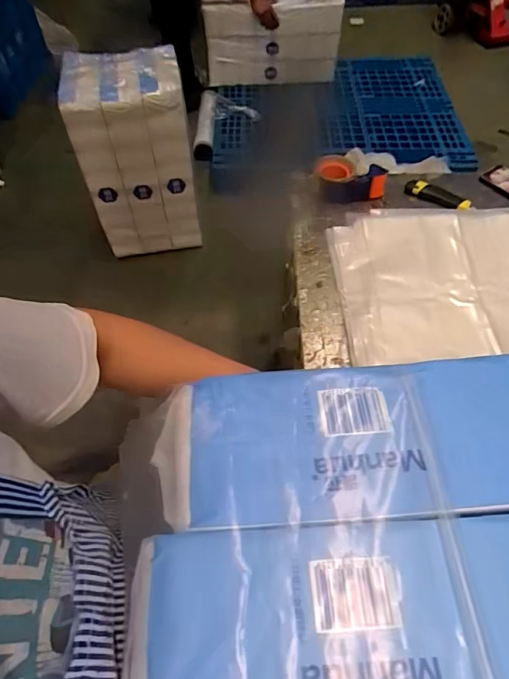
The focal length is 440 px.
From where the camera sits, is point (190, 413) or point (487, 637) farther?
point (190, 413)

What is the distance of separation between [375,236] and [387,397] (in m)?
0.595

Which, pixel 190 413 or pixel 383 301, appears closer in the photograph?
pixel 190 413

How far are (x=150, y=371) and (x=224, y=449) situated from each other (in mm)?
142

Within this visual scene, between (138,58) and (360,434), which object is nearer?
(360,434)

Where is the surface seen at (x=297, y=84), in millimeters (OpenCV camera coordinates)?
(252, -1493, 2547)

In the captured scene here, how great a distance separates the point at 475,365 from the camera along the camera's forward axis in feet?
1.265

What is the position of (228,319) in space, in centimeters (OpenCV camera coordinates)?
(-12.2, -9.4, 208.2)

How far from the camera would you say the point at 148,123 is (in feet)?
4.793

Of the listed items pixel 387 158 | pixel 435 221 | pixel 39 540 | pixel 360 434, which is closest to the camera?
pixel 39 540

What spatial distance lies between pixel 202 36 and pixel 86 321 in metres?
2.617

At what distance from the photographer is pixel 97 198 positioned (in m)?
1.703

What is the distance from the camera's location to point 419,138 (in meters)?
2.282

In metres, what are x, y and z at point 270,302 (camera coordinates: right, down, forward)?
(0.070, -0.165, 1.957)

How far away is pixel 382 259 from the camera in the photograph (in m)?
0.853

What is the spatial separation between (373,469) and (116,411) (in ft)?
4.277

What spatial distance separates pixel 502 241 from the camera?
2.864ft

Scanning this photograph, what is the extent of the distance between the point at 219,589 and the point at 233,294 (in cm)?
177.1

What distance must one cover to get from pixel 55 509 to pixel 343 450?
21.1 cm

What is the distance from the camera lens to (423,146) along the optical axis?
7.471 feet

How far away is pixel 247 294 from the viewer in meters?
1.914

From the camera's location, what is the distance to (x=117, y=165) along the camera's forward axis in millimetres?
1551

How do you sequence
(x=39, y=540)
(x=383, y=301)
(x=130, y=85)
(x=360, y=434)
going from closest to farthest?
(x=39, y=540)
(x=360, y=434)
(x=383, y=301)
(x=130, y=85)
